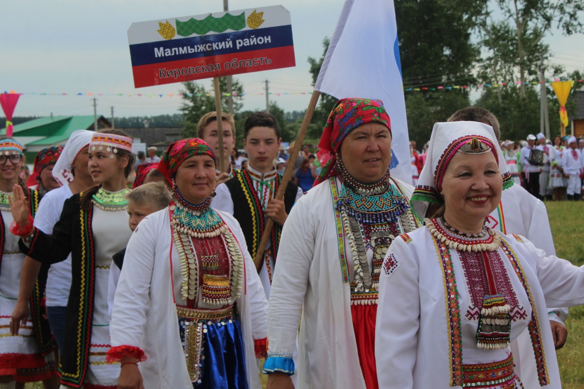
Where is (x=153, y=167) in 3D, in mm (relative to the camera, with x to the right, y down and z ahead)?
(-1220, -236, 5940)

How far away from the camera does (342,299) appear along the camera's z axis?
3.16 meters

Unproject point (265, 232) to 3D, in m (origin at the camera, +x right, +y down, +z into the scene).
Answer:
(-0.19, 0.27, 4.87)

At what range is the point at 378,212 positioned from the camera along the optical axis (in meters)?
3.35

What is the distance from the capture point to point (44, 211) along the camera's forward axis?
522cm

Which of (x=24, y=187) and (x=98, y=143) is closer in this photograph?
(x=98, y=143)

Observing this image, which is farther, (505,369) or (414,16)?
(414,16)

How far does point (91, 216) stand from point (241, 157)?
17633mm

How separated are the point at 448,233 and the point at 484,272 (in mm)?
195

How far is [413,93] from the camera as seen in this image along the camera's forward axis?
40.7 metres

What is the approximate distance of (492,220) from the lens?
3.69 m

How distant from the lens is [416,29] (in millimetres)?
45680

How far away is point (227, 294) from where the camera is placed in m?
3.82

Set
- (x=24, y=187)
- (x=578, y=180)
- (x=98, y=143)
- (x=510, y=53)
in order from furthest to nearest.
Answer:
1. (x=510, y=53)
2. (x=578, y=180)
3. (x=24, y=187)
4. (x=98, y=143)

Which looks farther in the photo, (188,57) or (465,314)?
(188,57)

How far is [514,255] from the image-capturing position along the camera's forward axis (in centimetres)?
258

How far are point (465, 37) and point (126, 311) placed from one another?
4635cm

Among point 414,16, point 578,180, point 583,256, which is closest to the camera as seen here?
point 583,256

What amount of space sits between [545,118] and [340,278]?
30.5 meters

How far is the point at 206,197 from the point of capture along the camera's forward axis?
395 cm

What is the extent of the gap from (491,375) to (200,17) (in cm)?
373

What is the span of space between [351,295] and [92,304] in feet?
7.80

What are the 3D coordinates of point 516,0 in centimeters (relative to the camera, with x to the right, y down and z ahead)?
(1249, -1079, 3733)
